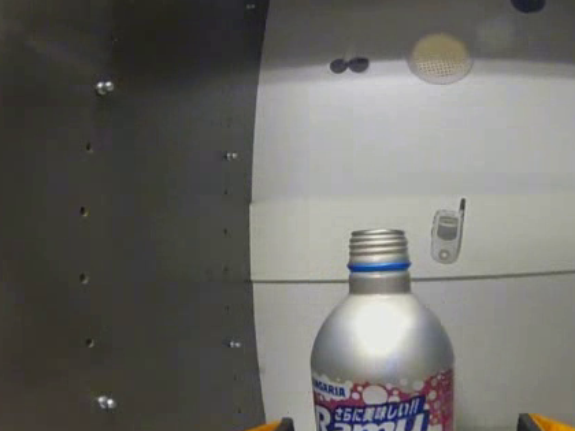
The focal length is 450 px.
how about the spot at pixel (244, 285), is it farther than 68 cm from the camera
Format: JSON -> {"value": false}
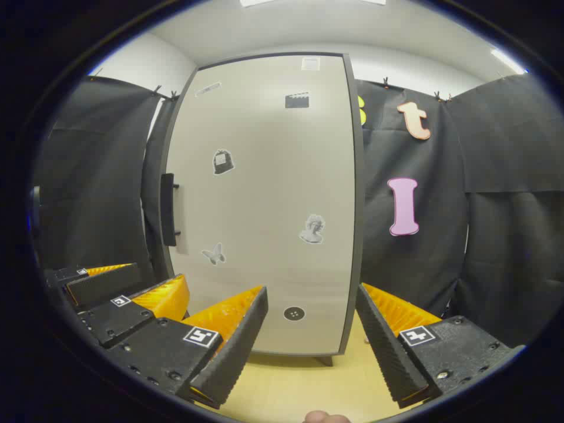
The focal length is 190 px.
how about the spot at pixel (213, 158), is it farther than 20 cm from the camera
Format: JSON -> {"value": true}
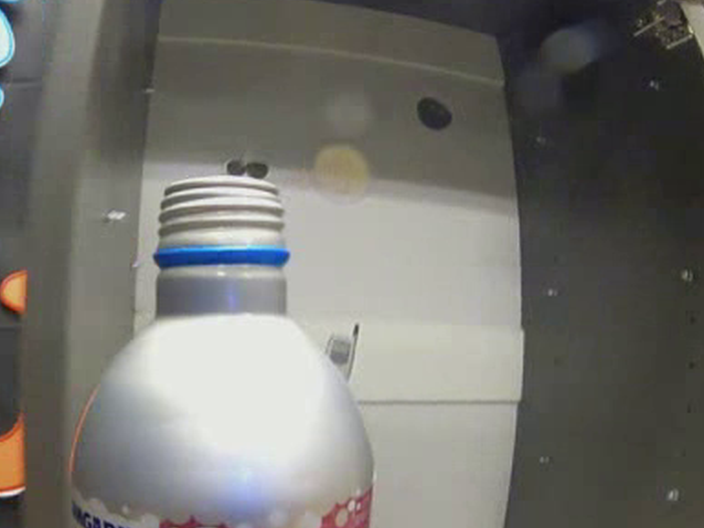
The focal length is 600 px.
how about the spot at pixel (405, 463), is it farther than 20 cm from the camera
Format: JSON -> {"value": true}
